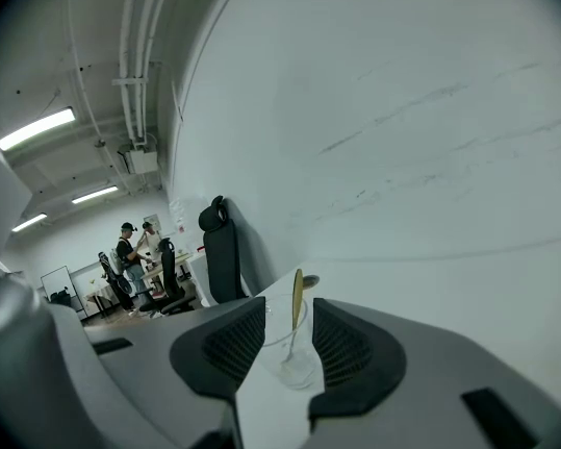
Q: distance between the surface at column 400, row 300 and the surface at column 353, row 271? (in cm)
Roughly 15.5 cm
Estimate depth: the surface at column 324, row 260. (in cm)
Roughly 48.7 cm
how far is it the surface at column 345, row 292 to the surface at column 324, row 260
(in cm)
Roughly 19.2 cm
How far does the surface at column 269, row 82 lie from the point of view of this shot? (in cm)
Roughly 41.7 cm
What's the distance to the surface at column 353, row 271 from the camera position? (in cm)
Roughly 35.8 cm
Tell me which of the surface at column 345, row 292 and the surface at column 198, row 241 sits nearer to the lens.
The surface at column 345, row 292
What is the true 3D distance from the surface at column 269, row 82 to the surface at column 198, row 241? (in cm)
Roughly 116.8 cm
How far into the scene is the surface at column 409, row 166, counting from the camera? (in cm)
Roughly 24.0 cm
